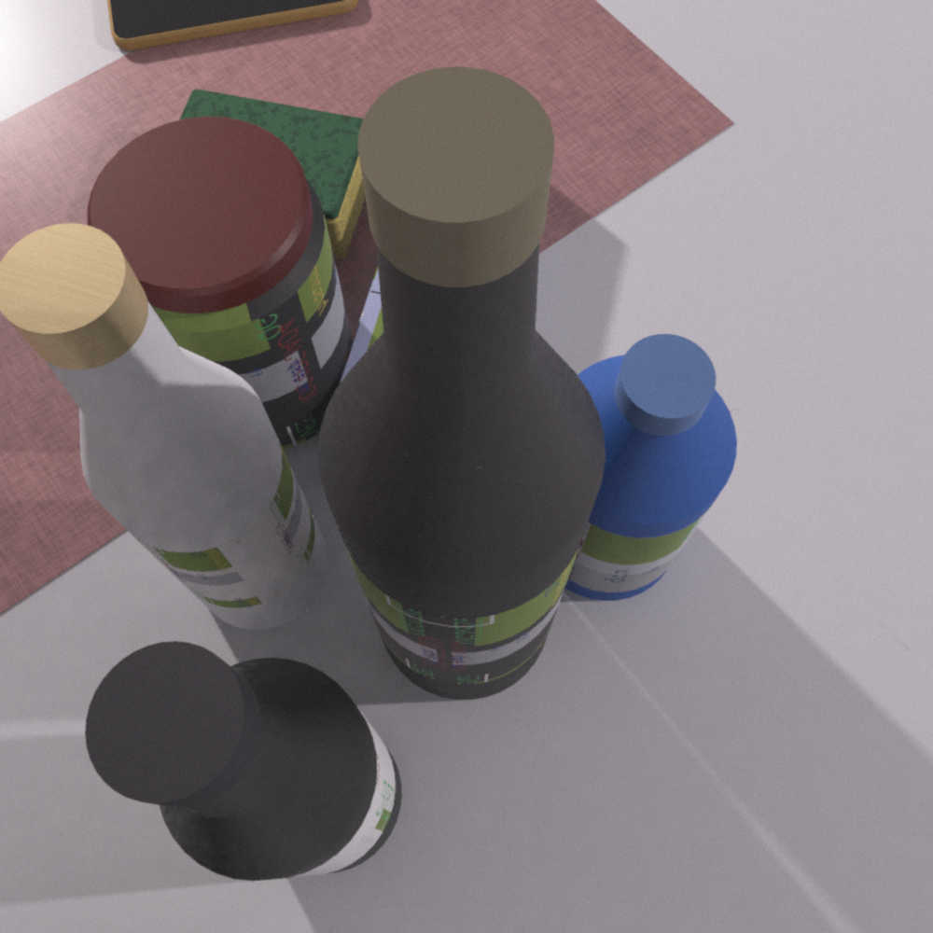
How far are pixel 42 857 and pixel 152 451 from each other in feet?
0.715

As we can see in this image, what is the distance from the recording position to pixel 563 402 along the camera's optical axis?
219mm

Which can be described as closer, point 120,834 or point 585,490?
point 585,490

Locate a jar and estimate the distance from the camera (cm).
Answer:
(233, 258), 33.2 cm

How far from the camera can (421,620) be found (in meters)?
0.280

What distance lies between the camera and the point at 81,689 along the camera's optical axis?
16.15 inches

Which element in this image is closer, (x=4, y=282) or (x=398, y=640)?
(x=4, y=282)

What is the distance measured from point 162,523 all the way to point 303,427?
0.495 feet

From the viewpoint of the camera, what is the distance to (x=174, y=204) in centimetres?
34.1

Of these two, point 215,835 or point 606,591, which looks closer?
point 215,835

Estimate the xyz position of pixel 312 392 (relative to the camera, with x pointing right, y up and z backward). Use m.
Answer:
(-0.068, 0.032, -0.414)

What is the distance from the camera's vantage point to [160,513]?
0.286 m

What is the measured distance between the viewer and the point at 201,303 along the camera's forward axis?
0.333 metres

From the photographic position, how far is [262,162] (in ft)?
1.144

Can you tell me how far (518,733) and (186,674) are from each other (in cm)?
24.4

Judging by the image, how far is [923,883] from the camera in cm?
38.0

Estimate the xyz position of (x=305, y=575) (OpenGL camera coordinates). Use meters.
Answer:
(-0.067, -0.045, -0.394)

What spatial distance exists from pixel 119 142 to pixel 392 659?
0.329 m
